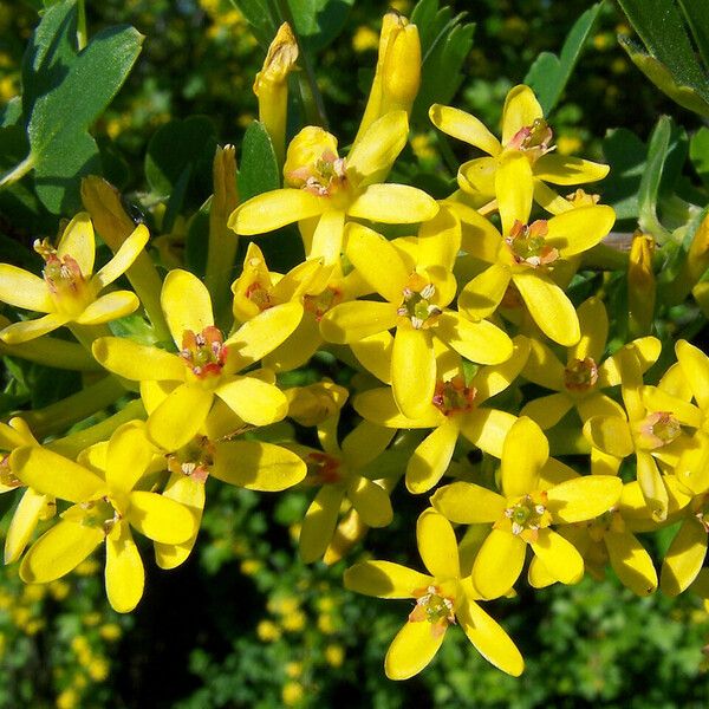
> From this photo, how wide is the tubular flower bud at column 277, row 86, in inches? Return JSON.
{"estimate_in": 0.1}
> What's the distance from my viewpoint to the tubular flower bud at column 277, row 86, in inches? Return JSON.
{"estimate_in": 4.0}
